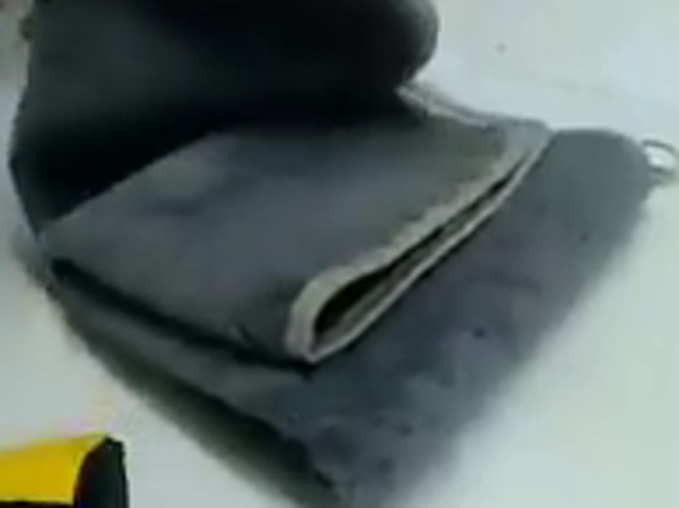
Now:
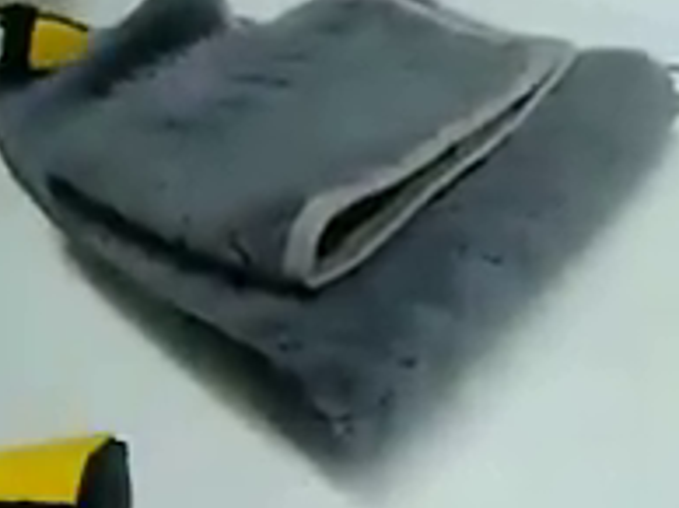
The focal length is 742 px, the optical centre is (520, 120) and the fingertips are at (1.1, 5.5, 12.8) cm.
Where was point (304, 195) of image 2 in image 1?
[302, 276]
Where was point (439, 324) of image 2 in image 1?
[431, 393]
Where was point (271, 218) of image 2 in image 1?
[271, 299]
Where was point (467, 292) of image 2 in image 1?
[456, 364]
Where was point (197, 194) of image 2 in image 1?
[199, 276]
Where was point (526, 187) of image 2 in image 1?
[508, 265]
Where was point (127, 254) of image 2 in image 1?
[132, 330]
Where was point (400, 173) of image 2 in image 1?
[391, 254]
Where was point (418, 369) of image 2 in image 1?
[414, 435]
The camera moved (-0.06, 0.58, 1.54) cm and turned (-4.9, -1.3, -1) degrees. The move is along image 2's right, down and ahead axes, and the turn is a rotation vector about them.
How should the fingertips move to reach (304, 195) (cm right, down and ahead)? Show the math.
In image 1: (302, 276)
Lens distortion: too large to triangulate
Depth by eye ≈ 17.6 cm
Right of the camera ≈ -5.3 cm
Down from the camera ≈ 1.8 cm
Offset = (right, down, depth) − fingertips = (-5.3, 1.8, 17.6) − (1.1, 5.5, 12.8) = (-6.4, -3.7, 4.8) cm
Between the fingers? no
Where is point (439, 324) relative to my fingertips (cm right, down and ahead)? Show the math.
In image 1: (431, 393)
Lens distortion: too large to triangulate
Depth by eye ≈ 17.3 cm
Right of the camera = (x − centre x) × depth / focal length = (439 − 520) × 17.3 / 742 = -1.9 cm
Down from the camera = (y − centre y) × depth / focal length = (324 − 120) × 17.3 / 742 = 4.8 cm
Offset = (right, down, depth) − fingertips = (-1.9, 4.8, 17.3) − (1.1, 5.5, 12.8) = (-3.0, -0.7, 4.5) cm
Between the fingers? no
